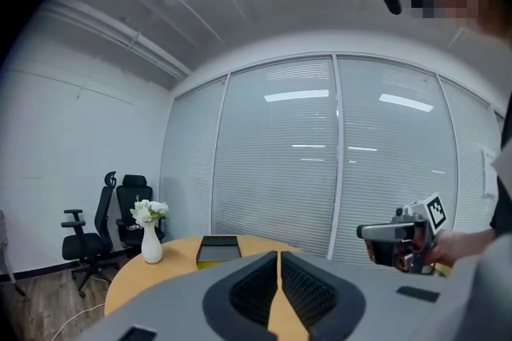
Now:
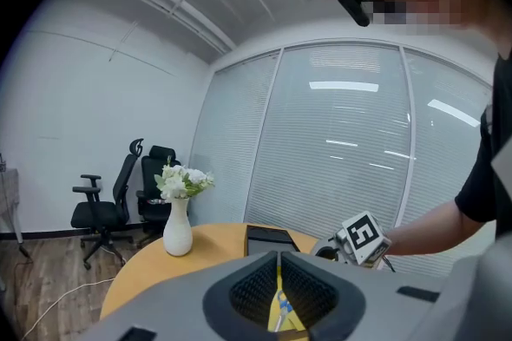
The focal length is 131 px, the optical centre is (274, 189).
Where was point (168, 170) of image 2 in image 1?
[138, 204]
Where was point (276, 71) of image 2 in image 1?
[224, 95]
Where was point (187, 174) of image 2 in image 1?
[150, 206]
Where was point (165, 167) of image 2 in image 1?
[136, 202]
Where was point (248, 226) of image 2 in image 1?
[204, 237]
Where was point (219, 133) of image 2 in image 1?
[182, 156]
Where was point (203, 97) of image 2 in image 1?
[166, 122]
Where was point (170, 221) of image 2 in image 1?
[145, 238]
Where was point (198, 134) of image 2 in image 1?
[165, 158]
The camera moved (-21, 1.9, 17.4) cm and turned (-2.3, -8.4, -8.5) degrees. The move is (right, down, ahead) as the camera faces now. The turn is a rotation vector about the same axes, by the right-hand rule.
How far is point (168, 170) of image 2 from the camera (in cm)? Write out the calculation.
Same point in image 1: (138, 204)
Lens distortion: too large to triangulate
Depth ≈ 30.6 cm
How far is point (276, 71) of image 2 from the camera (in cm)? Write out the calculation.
Same point in image 1: (224, 95)
Lens distortion: too large to triangulate
Depth ≈ 97.5 cm
